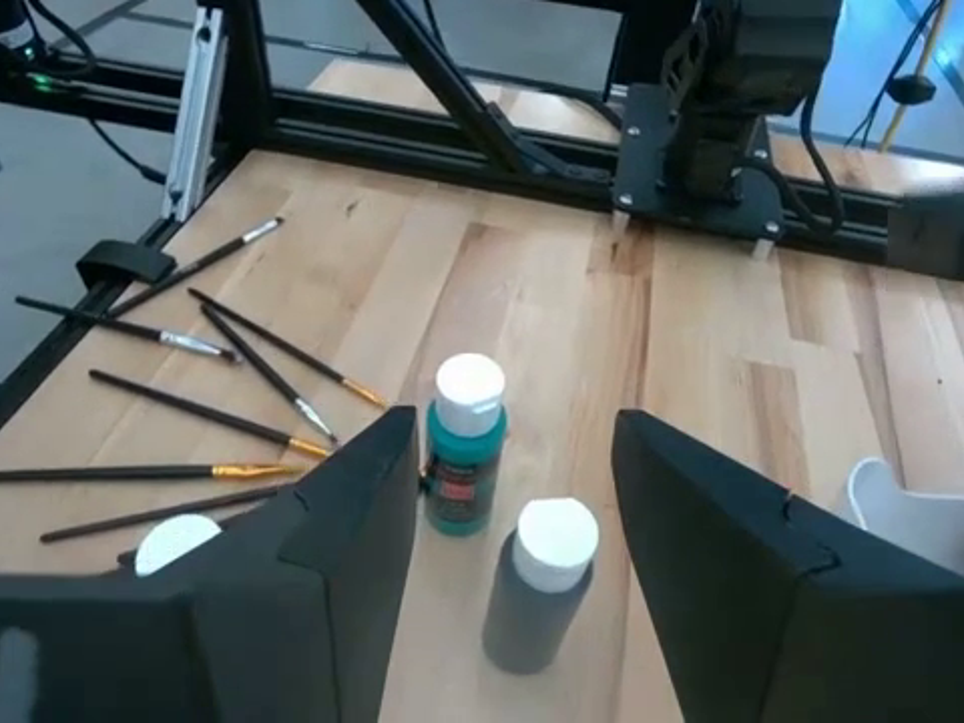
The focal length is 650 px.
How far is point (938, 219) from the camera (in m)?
0.174
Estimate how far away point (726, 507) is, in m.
0.071
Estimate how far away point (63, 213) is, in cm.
177.3
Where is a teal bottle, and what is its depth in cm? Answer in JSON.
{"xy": [466, 412], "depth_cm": 25.3}
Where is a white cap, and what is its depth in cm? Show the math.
Pixel: (557, 533)
Edge pixels: (555, 499), (555, 591)
Apparent span = 591 − 499 = 92 px
Actual span ≈ 3.0 cm
Distance = focal length × actual span ÷ apparent span = 650 × 3.0 ÷ 92 = 21.2 cm
